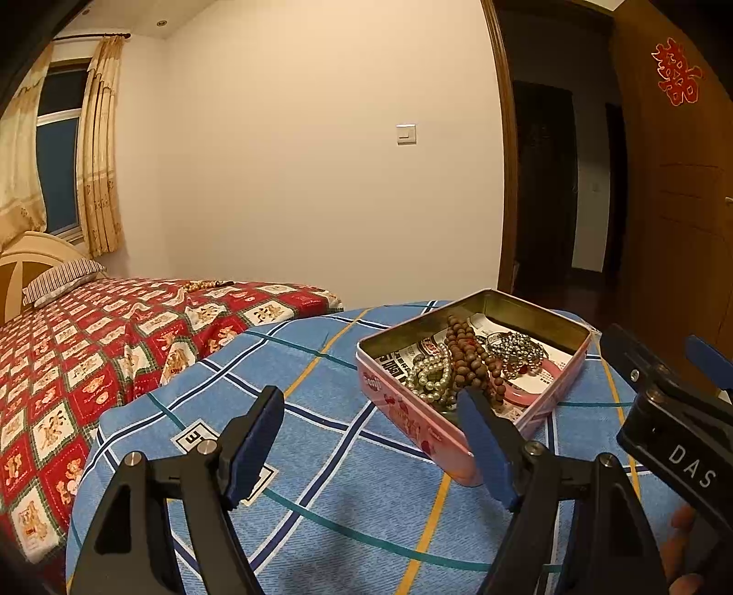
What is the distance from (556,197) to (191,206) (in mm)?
3113

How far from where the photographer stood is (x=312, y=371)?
0.275 metres

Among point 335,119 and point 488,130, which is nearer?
point 488,130

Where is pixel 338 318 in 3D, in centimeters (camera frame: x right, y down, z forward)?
(-4.0, 0.3, 36.7)

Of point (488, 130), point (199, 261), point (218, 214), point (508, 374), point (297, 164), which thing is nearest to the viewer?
point (508, 374)

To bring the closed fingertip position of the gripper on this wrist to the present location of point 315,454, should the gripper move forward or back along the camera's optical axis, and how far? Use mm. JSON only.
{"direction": "forward", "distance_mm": 58}

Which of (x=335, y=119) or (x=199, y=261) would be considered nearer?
(x=335, y=119)

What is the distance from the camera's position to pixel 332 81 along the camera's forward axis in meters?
1.017

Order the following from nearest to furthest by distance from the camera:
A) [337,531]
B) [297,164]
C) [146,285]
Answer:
[337,531] < [146,285] < [297,164]

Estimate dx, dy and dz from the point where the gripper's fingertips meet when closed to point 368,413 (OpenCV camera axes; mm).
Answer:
(0, 47, 96)

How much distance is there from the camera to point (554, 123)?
1801 mm

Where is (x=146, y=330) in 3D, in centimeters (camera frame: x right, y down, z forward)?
(-37.3, 2.4, 36.5)

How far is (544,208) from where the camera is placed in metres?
2.211

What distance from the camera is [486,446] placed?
0.079 meters

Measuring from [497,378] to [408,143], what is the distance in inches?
47.37

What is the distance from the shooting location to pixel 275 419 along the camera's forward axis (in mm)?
99

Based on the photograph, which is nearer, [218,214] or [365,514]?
[365,514]

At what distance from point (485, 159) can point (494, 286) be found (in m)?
0.590

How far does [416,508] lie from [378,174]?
1291 millimetres

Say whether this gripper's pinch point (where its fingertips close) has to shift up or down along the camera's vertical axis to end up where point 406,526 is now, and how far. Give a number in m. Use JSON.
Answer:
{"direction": "down", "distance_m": 0.090}

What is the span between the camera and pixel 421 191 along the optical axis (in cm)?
116.1

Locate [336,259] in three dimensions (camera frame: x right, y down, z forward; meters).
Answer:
(-0.171, -0.290, 1.422)

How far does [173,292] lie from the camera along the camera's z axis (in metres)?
0.588

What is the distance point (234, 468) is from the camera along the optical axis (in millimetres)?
64

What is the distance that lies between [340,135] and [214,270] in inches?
47.76

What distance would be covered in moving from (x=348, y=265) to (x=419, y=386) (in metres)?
1.246

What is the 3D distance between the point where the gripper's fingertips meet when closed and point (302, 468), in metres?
0.098
